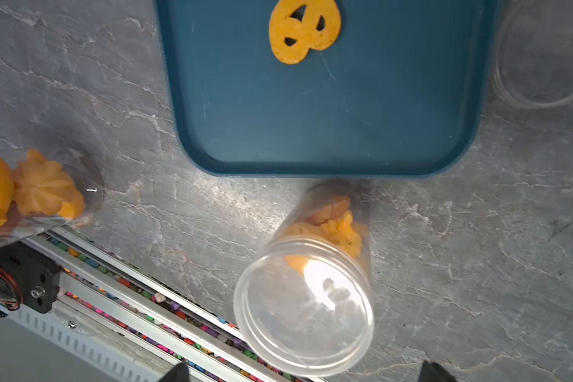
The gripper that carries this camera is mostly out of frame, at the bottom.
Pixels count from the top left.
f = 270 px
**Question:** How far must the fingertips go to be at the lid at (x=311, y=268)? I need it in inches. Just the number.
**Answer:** 1.8

